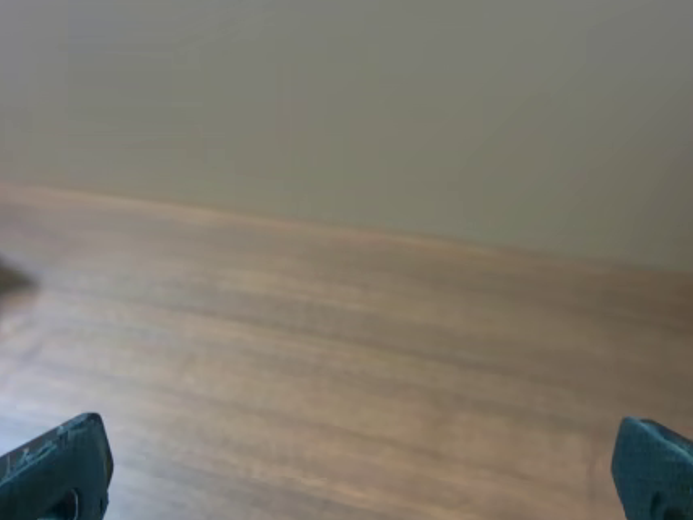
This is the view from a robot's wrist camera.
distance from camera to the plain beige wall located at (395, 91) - 0.567m
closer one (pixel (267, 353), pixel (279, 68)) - pixel (267, 353)
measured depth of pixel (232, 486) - 0.330m
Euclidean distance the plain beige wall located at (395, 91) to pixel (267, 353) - 0.313m
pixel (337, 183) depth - 0.643m
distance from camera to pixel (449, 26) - 0.520m
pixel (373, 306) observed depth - 0.505m
